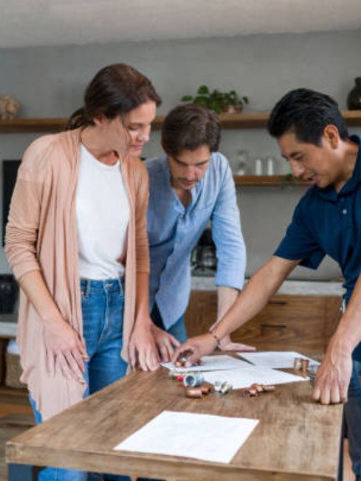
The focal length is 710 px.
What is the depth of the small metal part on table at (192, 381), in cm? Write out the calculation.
Edge pixels: (182, 381), (204, 380)
Physical span ≈ 4.9 cm
Span in pixels = √((204 - 182)² + (381 - 380)²) = 22 px
Depth = focal length × physical span / span in pixels = 710 × 4.9 / 22 = 158.1 cm
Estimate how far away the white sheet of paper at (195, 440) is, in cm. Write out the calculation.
Edge pixels: (114, 449), (258, 420)
Physical span ≈ 24.9 cm
Span in pixels = √((258 - 114)² + (449 - 420)²) = 147 px
Depth = focal length × physical span / span in pixels = 710 × 24.9 / 147 = 120.3 cm
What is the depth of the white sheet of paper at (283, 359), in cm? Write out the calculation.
Edge pixels: (244, 359), (315, 360)
Physical span ≈ 19.4 cm
Span in pixels = √((315 - 244)² + (360 - 359)²) = 71 px
Depth = focal length × physical span / span in pixels = 710 × 19.4 / 71 = 194.0 cm
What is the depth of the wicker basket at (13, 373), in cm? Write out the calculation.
Edge pixels: (15, 354), (15, 388)
Physical span ≈ 22.7 cm
Span in pixels = 388 - 354 = 34 px
Depth = focal length × physical span / span in pixels = 710 × 22.7 / 34 = 474.0 cm
